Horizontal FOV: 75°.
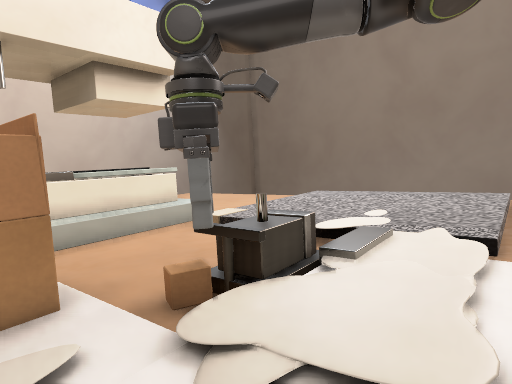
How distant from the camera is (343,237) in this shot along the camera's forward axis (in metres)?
0.477

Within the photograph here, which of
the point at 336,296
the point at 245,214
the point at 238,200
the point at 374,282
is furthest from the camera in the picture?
the point at 238,200

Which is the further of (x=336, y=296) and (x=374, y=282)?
(x=374, y=282)

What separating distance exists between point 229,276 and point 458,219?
1.522 ft

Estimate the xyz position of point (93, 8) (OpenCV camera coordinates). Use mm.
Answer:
(-401, -453, 829)

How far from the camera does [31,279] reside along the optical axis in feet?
1.008

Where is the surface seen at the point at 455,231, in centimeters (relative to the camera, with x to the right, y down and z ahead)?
(30.8, 6.1, 51.9)

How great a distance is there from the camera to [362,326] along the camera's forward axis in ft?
0.783

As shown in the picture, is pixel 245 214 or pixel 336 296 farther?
pixel 245 214

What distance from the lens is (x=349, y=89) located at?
2454 millimetres

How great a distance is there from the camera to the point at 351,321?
0.810ft

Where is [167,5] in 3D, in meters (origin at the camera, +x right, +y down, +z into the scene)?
(-0.097, -0.205, 0.370)

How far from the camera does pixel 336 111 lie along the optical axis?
2533 mm

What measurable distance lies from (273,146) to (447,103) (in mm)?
1343

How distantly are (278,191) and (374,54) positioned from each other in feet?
4.233

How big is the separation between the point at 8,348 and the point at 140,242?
42.1 centimetres

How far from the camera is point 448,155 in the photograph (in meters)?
2.106

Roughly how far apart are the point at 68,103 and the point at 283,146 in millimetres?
2024

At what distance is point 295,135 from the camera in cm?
277.5

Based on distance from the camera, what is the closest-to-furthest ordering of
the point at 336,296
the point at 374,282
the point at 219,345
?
the point at 219,345 → the point at 336,296 → the point at 374,282

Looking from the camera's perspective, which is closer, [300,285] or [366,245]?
[300,285]

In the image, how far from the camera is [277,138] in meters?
2.889

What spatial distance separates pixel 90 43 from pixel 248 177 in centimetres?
222.5
